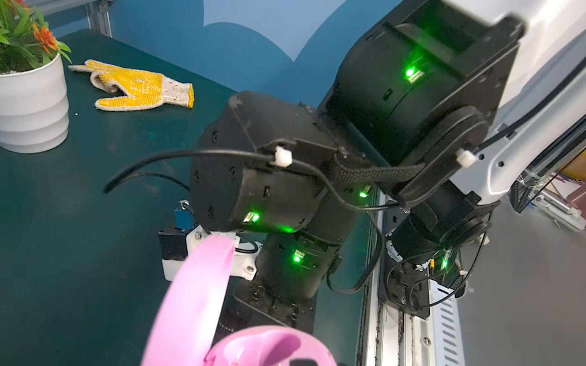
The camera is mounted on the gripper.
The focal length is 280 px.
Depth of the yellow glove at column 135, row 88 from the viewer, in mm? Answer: 529
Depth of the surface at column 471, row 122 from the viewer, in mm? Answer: 154
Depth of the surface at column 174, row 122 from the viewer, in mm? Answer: 516
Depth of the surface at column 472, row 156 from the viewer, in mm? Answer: 161
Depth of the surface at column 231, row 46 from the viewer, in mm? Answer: 658
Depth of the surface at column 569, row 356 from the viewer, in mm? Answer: 427
